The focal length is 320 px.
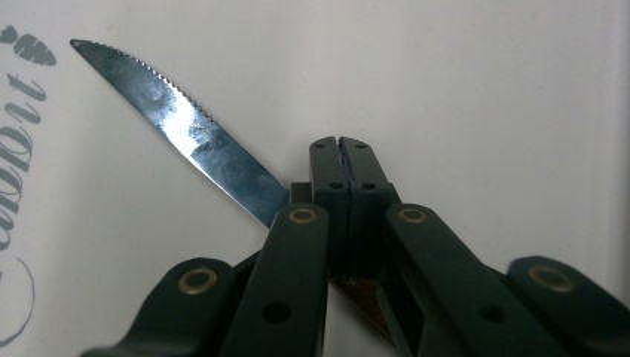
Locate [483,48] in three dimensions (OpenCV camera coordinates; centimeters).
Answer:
(6.3, -4.8, 11.9)

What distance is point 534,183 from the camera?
116 millimetres

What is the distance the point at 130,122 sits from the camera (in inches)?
4.23

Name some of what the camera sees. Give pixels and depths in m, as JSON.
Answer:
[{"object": "knife", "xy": [182, 124], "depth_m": 0.109}]

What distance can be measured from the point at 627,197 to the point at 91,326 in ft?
0.612

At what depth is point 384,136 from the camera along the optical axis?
11.3cm

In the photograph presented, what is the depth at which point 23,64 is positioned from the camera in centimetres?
10.7

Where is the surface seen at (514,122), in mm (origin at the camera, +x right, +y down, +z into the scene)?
(73, -21, 117)

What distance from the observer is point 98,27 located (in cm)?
11.0

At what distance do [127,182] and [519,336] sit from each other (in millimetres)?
111

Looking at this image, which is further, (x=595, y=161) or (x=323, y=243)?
(x=595, y=161)

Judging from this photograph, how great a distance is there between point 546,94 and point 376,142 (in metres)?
0.068

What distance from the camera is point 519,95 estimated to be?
11.8 centimetres

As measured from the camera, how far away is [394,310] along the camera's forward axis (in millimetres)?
75

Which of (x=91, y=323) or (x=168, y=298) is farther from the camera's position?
(x=91, y=323)

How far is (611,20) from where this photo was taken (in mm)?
123
